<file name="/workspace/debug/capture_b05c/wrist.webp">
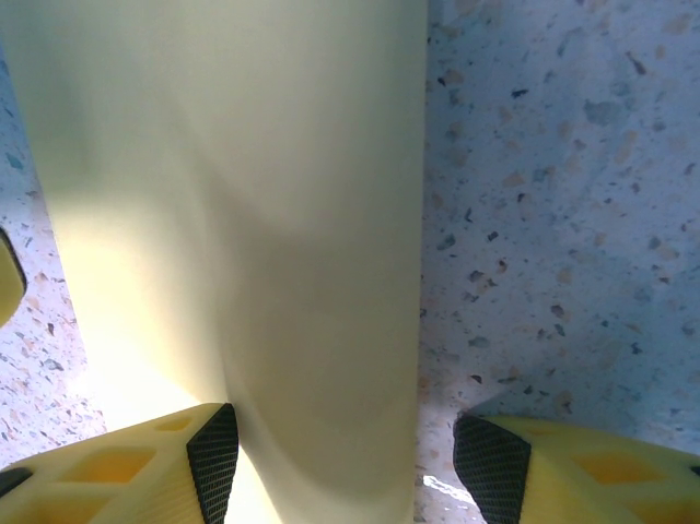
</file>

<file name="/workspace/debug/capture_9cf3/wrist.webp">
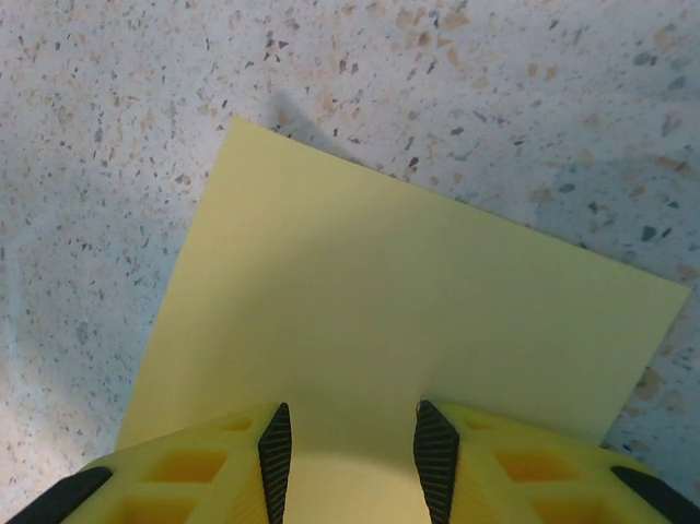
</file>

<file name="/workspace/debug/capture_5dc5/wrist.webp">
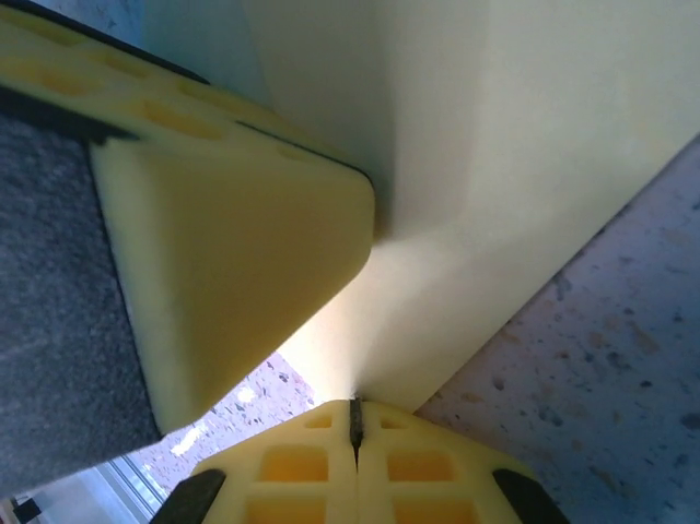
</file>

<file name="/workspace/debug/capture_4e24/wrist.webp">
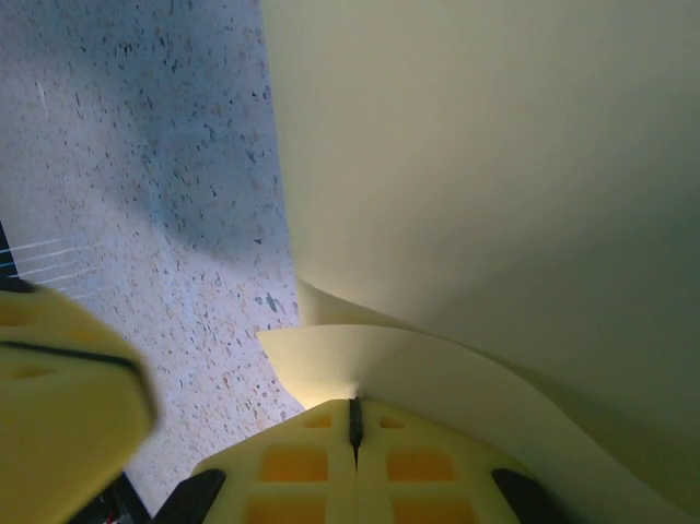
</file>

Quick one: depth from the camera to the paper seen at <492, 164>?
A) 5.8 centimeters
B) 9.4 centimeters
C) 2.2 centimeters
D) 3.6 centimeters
A)
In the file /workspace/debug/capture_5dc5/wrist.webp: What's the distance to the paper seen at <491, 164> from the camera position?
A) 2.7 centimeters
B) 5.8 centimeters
B)
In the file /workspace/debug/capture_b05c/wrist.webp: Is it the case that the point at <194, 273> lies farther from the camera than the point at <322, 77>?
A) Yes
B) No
A)
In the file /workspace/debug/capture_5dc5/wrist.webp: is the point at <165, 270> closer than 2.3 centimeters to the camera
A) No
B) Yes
A)
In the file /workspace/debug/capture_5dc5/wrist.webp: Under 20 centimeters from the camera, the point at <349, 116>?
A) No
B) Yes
B)
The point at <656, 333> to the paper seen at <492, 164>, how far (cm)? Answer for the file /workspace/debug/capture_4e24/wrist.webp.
2.9 centimeters.
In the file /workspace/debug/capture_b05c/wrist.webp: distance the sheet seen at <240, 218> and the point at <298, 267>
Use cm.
1.5 centimeters.
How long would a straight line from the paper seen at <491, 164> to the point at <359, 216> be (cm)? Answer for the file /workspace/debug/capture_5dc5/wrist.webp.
2.0 centimeters.
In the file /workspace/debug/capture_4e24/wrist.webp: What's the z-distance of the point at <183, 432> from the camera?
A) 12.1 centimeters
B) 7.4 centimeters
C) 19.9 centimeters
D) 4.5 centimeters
C)
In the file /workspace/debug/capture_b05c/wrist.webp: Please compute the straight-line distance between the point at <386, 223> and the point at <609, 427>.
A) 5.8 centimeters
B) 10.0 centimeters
A)
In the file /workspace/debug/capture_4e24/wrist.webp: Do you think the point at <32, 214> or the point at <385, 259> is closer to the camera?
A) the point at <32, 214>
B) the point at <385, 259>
B)
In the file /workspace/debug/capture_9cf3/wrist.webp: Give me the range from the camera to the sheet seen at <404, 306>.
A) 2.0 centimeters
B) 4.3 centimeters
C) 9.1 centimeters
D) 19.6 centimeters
C)
